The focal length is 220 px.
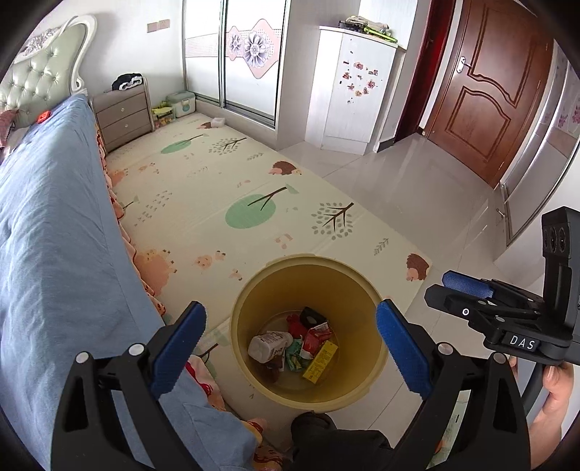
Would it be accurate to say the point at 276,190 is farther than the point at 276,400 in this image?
Yes

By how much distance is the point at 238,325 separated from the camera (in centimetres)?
35.6

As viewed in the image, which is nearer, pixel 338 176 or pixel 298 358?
pixel 298 358

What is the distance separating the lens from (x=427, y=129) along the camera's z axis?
1695 millimetres

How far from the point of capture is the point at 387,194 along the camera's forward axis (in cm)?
106.5

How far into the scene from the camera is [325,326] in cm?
55.9

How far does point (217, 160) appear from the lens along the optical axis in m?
1.065

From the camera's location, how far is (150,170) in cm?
97.8

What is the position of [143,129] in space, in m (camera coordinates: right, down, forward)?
(-1.080, -0.824, 1.203)

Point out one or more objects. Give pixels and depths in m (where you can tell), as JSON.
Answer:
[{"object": "grey nightstand", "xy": [123, 116], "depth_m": 1.011}, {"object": "patterned play mat", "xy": [236, 180], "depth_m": 0.968}, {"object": "blue cover", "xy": [54, 236]}, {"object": "brown door", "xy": [489, 90]}, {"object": "yellow carton", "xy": [321, 360], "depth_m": 0.512}, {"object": "white bottle", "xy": [270, 344], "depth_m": 0.426}]

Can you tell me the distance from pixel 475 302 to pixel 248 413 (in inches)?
22.63

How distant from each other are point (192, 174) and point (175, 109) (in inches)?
37.46

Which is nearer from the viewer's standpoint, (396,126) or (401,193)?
(401,193)

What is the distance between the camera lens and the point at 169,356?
2.73 inches

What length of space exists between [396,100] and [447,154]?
1042 millimetres

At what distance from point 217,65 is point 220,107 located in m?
0.329

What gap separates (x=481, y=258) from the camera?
0.881 meters

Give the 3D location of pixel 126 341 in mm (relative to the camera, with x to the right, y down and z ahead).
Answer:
(-186, 112, 183)
